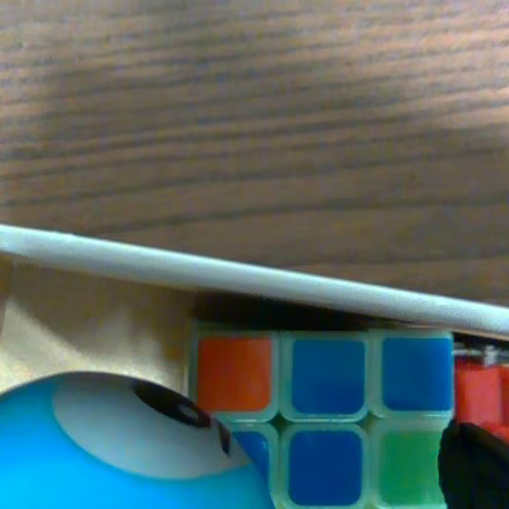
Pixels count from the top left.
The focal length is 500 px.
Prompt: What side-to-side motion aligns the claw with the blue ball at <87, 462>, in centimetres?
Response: 1.4 to the left

